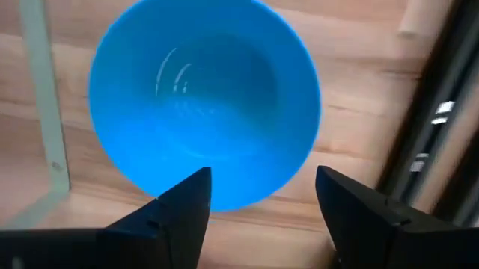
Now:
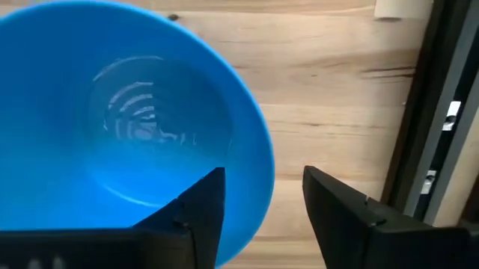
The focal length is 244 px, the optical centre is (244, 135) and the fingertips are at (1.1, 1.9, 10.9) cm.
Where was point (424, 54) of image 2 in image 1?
[429, 64]
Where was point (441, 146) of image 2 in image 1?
[431, 137]
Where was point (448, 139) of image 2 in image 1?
[435, 133]
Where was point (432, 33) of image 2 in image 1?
[439, 49]
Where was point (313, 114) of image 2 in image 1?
[338, 99]
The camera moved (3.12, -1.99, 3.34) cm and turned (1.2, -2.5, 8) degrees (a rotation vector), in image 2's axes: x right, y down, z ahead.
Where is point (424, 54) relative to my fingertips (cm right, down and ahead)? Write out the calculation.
Match in image 1: (429, 64)
Lens distortion: small, but there's too little parallax to triangulate reliably
Depth ≈ 11.7 cm
Right of the camera ≈ 8.8 cm
Down from the camera ≈ -4.0 cm
Offset = (right, down, depth) - fingertips = (8.8, -4.0, 11.7) - (1.1, 1.9, 10.9) = (7.7, -5.9, 0.8) cm
If I closed now, would that point be between the fingertips? no
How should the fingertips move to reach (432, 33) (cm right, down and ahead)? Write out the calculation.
Match in image 1: (439, 49)
Lens distortion: small
With the camera's turn undone = (439, 49) rotated by (-1.2, 2.5, -8) degrees = (441, 24)
Disparity in x = 441 - 432 = 9 px, too small to triangulate
Depth ≈ 11.3 cm
Right of the camera ≈ 8.9 cm
Down from the camera ≈ -4.8 cm
Offset = (right, down, depth) - fingertips = (8.9, -4.8, 11.3) - (1.1, 1.9, 10.9) = (7.8, -6.7, 0.4) cm
If I closed now, would that point be between the fingertips? no
